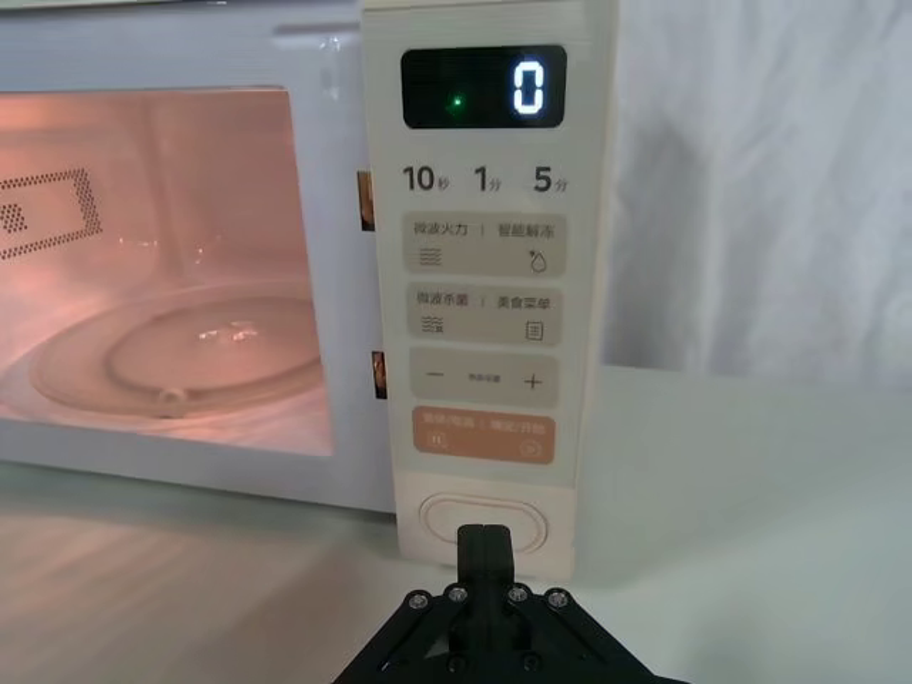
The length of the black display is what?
5.2 centimeters.

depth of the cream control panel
20.4 centimeters.

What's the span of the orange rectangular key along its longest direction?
5.8 centimeters.

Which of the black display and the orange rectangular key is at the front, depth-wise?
The black display.

